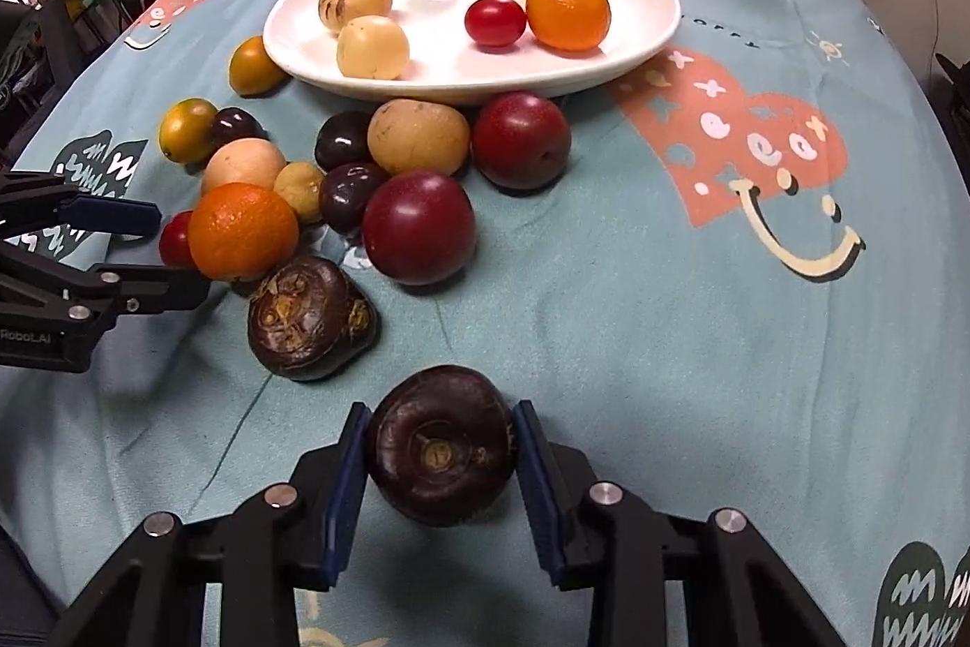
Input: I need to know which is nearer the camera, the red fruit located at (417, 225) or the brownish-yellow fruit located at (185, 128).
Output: the red fruit
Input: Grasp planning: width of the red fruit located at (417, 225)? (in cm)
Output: 3.8 centimetres
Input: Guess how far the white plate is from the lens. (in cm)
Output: 20.1 centimetres
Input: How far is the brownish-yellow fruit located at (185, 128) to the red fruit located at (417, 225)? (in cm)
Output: 16.1 centimetres
